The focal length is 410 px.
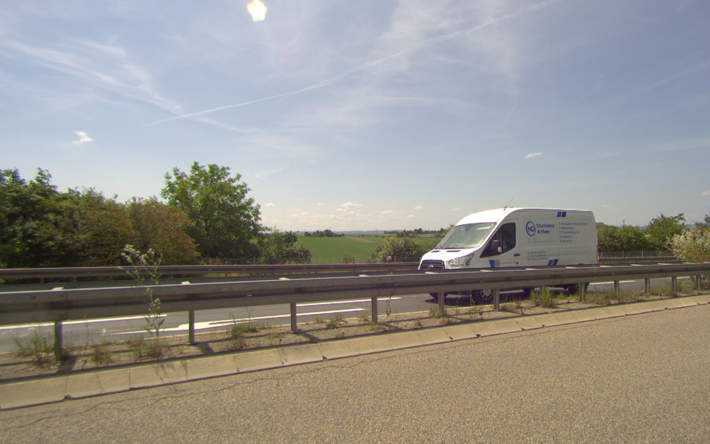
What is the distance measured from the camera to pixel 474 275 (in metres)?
7.11

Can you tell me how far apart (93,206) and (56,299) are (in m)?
14.7

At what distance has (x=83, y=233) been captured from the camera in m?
16.3

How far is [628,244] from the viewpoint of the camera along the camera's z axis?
44.1 m

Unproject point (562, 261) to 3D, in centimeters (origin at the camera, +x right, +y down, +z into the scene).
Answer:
(479, 87, 925)

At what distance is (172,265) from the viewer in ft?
53.2

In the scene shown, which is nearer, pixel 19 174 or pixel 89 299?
pixel 89 299

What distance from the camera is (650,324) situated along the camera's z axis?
661 cm

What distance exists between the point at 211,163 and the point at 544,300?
31.3 meters

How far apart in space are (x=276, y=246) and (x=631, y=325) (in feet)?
103

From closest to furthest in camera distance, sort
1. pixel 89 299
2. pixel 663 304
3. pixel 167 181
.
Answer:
pixel 89 299 → pixel 663 304 → pixel 167 181

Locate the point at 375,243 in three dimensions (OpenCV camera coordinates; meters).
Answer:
(2.67, 2.71, 53.30)

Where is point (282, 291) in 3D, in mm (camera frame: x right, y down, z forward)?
(-936, 872, 5390)

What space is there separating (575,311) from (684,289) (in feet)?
17.1

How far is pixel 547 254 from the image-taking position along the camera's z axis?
1108 cm

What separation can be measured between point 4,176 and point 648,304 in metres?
23.8

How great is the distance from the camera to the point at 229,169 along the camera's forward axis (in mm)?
34545

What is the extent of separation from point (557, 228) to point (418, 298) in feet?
14.8

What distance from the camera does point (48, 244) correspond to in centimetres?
1654

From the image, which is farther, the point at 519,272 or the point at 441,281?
the point at 519,272

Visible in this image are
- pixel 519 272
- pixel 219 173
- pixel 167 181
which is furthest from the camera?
pixel 219 173

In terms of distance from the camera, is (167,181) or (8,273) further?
(167,181)

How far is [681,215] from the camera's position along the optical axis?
4811 centimetres
